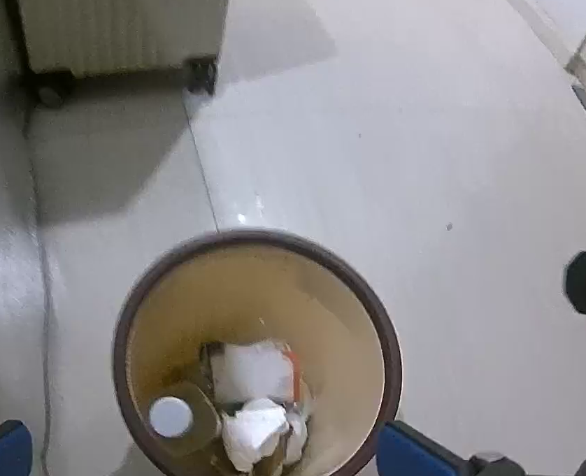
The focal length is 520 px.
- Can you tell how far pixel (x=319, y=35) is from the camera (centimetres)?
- around 114.7 centimetres
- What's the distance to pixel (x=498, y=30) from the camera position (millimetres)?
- around 1411 millimetres
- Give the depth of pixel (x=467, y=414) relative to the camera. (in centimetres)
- around 72.3 centimetres
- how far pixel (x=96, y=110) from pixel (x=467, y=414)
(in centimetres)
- around 80.2 centimetres
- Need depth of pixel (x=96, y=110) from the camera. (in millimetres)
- around 877 millimetres
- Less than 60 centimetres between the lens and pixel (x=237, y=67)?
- no
